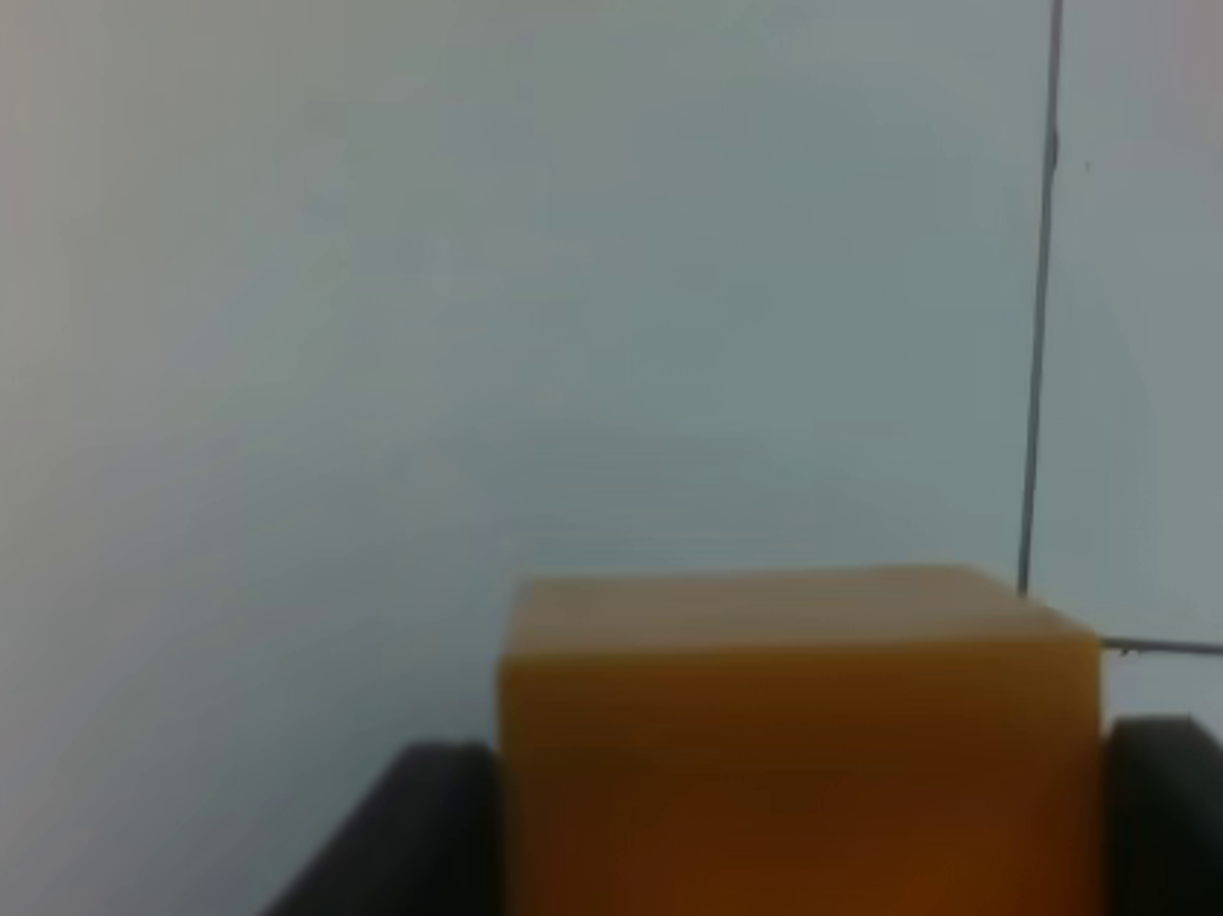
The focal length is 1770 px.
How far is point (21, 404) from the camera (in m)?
0.266
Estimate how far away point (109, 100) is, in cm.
27.2
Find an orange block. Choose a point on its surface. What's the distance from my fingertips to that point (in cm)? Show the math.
Where the fingertips would meet: pixel (763, 818), depth ≈ 12.0 cm
Orange block: pixel (809, 812), depth ≈ 12.4 cm
Ahead = object depth - fingertip depth = 12.4 - 12.0 = 0.4 cm
Right of the fingertips ≈ 0.3 cm
Down from the fingertips ≈ 0.1 cm
Total distance = √(ahead² + right² + down²) = √(0.4² + 0.3² + 0.1²) = 0.5 cm
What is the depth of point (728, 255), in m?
0.318
